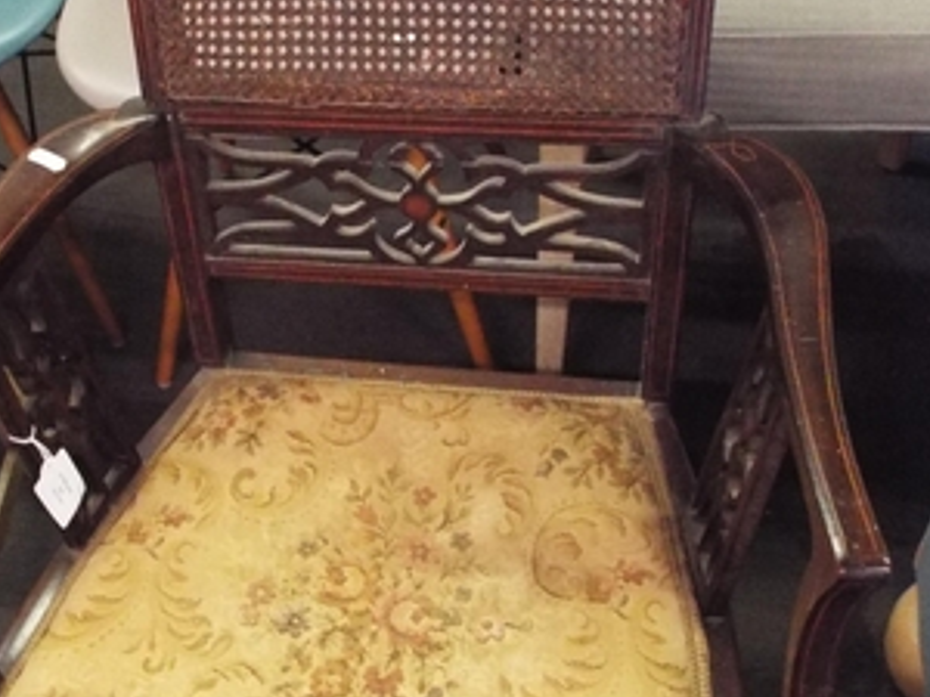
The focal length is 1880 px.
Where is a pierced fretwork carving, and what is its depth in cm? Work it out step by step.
Pixel: (426, 206)
Opposite edges: (209, 193), (643, 218)
Size in the image = √((643 - 209)² + (218 - 193)²) = 435 px
Physical size ≈ 31.8 cm
Distance from the camera = focal length × physical size / size in the image = 1880 × 31.8 / 435 = 137.4 cm
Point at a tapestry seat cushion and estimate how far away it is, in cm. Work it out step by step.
Pixel: (382, 655)
Opposite edges: (29, 642), (705, 661)
Size in the image = √((705 - 29)² + (661 - 642)²) = 676 px
Physical size ≈ 44.7 cm
Distance from the camera = focal length × physical size / size in the image = 1880 × 44.7 / 676 = 124.3 cm
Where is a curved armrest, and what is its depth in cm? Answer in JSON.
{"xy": [813, 460], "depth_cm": 108.1}
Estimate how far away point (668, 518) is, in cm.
131.2
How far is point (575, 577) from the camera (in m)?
1.279
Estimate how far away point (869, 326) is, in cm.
203.2
